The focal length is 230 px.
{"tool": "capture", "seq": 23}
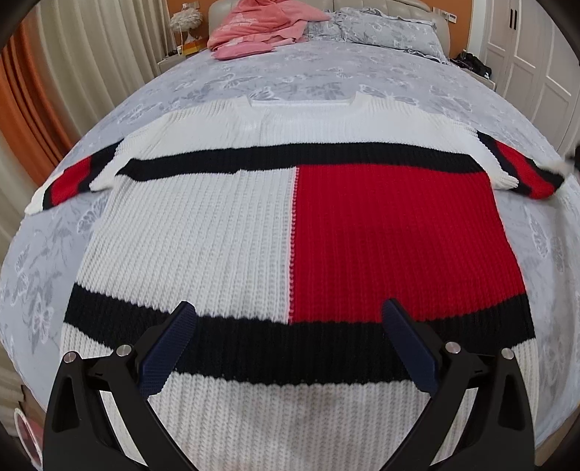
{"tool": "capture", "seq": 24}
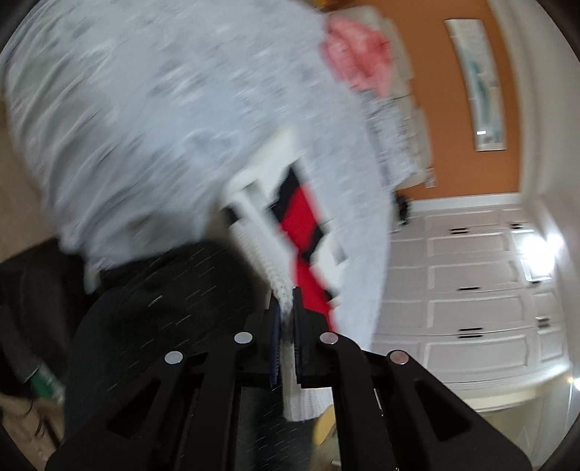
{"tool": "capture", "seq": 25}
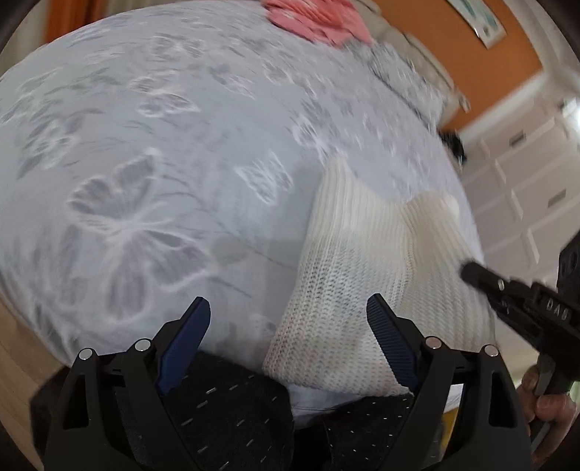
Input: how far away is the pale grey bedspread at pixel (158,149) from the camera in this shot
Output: The pale grey bedspread at pixel (158,149) sits about 20.1 cm away.
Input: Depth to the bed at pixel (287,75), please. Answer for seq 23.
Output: Roughly 45.2 cm from the viewpoint.
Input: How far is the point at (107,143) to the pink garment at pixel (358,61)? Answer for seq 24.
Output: About 157.2 cm apart.
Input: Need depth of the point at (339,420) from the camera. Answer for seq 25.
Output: It's about 18.7 cm away.
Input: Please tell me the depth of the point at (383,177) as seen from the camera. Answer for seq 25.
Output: The depth is 43.4 cm.
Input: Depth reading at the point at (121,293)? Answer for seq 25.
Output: About 13.9 cm.
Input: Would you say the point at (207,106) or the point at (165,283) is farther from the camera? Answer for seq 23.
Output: The point at (207,106) is further.
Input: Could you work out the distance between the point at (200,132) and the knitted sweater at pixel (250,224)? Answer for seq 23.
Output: I get 20.7 cm.
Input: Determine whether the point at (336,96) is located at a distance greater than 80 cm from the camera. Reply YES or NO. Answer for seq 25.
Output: NO
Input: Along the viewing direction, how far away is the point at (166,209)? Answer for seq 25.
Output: 18.6 cm, roughly.
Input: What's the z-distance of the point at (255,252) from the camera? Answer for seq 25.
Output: Roughly 21.9 cm.
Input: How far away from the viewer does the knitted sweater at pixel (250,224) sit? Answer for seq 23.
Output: Around 19.6 cm.
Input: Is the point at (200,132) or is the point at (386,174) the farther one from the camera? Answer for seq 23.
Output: That's the point at (200,132).
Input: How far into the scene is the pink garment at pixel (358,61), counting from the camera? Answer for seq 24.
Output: About 114.1 cm from the camera.
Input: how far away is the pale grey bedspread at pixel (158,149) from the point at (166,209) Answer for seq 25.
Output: Just about 7.5 cm.
